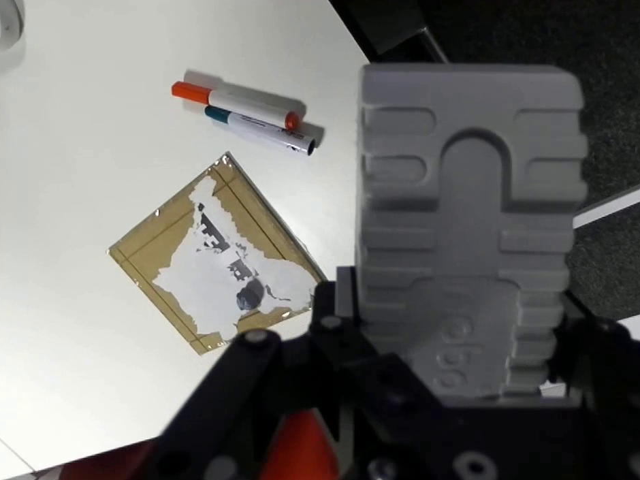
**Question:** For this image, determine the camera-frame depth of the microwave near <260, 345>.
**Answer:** I don't see a microwave.

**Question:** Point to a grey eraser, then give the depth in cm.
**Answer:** <470, 198>, 12.5cm

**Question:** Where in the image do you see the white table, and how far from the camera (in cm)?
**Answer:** <55, 179>, 65.6cm

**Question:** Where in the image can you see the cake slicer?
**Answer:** I don't see any cake slicer in this image.

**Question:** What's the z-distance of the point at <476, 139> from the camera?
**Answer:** Approximately 12.2cm.

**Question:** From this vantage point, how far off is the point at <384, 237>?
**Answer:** Estimated at 12.9cm.

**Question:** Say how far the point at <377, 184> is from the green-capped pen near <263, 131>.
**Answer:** I'd say 36.2cm.

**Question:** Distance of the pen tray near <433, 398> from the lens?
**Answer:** I'd need a view that shows the pen tray, and this one doesn't.

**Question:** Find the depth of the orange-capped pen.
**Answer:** That's 46.8cm.

